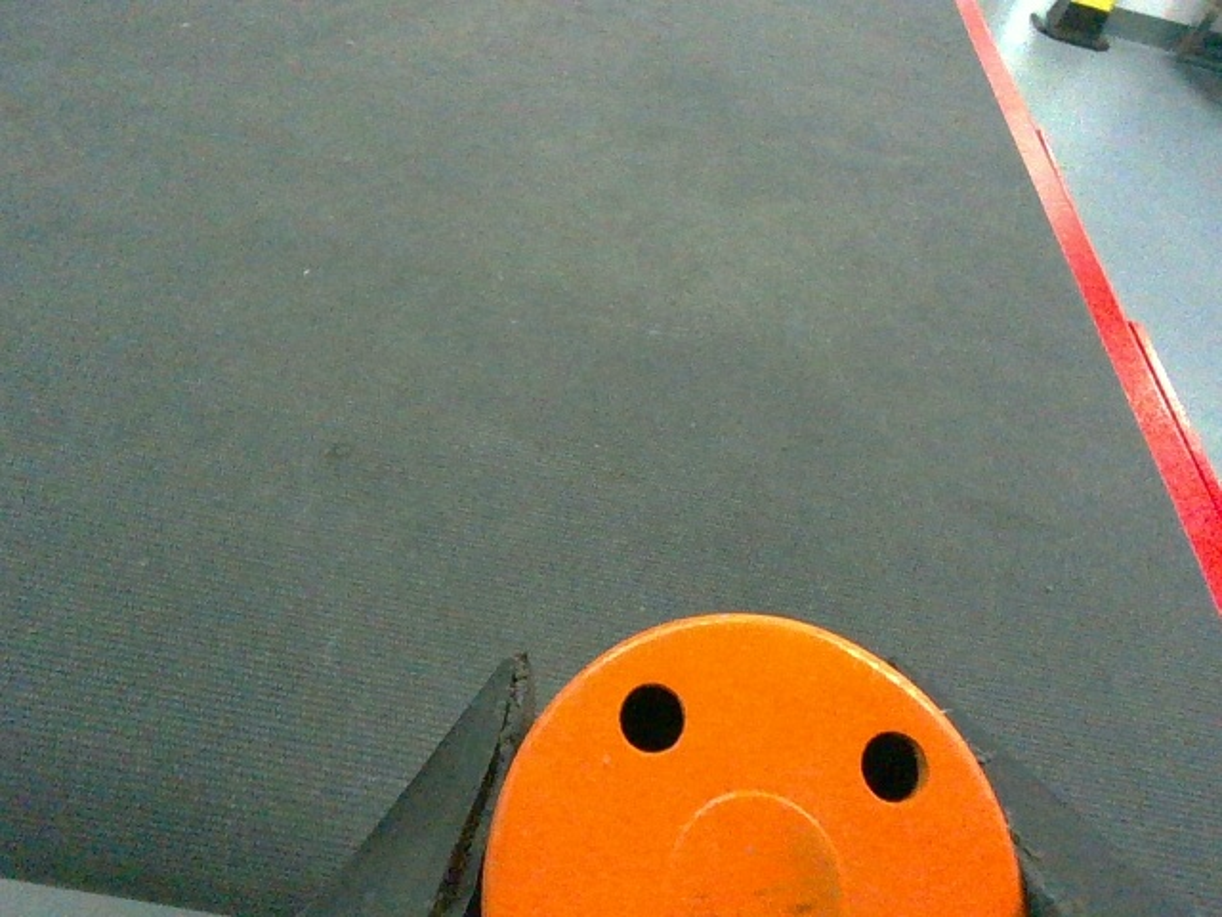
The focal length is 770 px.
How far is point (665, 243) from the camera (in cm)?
43.6
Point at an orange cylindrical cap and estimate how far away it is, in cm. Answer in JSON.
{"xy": [755, 784], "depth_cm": 6.6}
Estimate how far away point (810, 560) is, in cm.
30.9
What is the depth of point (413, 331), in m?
0.353
